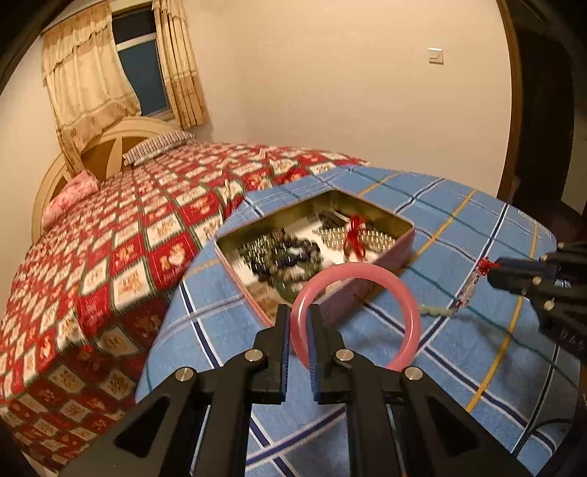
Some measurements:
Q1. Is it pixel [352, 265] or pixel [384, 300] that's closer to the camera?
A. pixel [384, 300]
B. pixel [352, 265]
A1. B

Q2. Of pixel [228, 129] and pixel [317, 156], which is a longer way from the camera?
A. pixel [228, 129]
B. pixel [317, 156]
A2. A

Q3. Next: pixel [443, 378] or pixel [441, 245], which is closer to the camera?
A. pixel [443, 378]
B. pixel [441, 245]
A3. A

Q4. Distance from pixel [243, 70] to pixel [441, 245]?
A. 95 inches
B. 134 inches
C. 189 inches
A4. A

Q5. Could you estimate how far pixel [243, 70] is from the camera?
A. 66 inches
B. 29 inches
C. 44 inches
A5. A

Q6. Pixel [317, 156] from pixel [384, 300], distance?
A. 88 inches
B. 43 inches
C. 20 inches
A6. C

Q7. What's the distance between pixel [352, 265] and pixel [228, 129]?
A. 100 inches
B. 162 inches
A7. A

